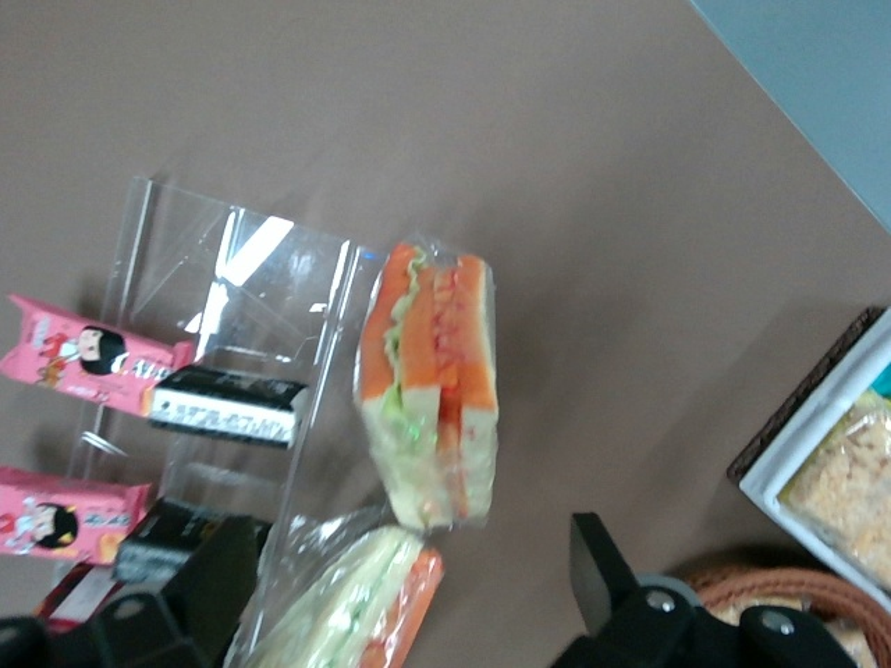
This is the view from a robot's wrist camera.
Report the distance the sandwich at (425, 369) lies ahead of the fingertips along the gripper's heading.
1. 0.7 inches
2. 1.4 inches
2
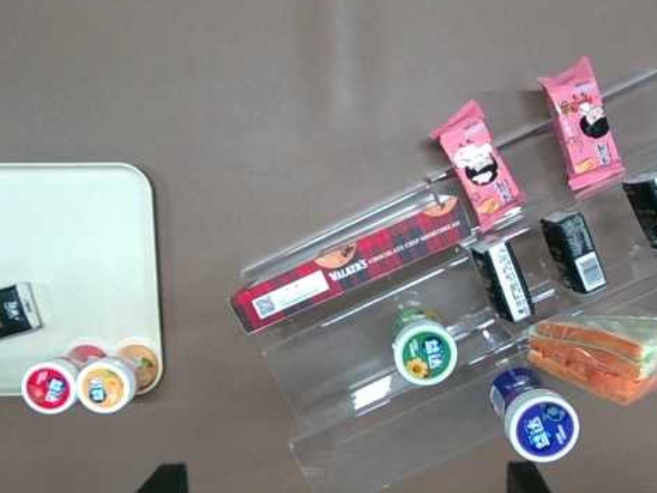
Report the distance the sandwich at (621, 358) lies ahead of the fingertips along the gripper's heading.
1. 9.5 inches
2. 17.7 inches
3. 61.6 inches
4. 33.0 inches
1
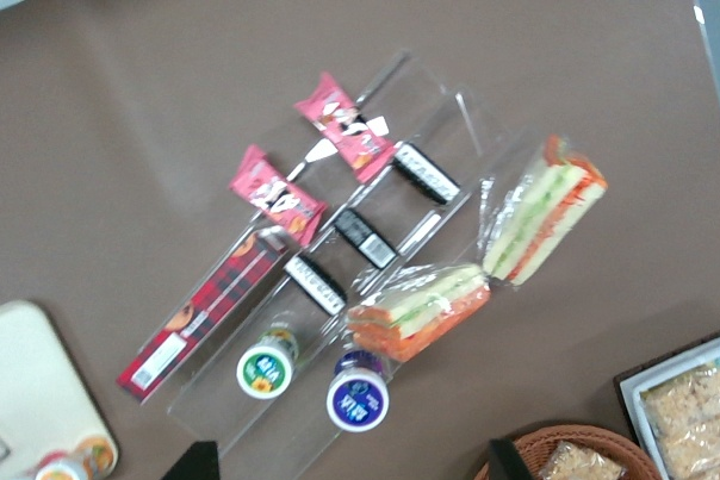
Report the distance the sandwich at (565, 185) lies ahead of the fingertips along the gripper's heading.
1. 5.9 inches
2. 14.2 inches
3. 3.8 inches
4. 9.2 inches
4
